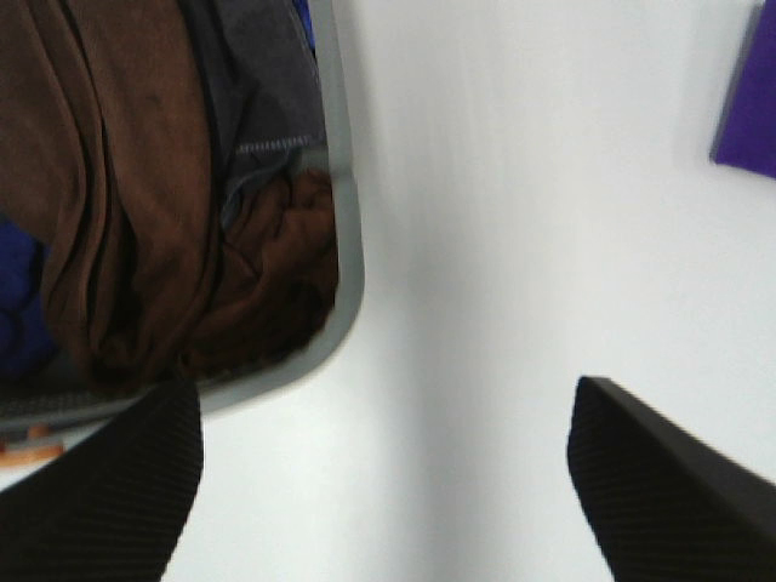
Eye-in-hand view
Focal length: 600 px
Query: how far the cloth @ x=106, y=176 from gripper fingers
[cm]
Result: 27.9 cm
